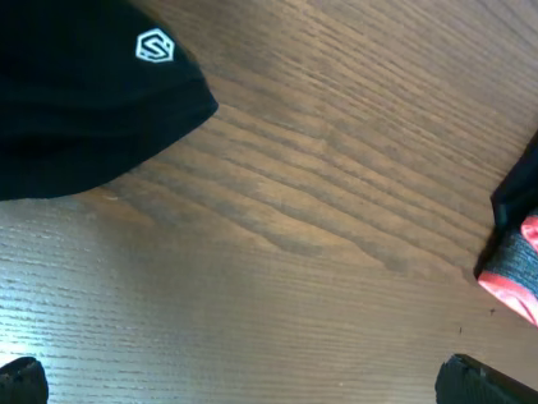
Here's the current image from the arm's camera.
### Estimate depth: the black cloth at (28, 127). Round it. Answer in a sentence.
The z-distance from the camera to the black cloth at (28, 127) is 17 cm.

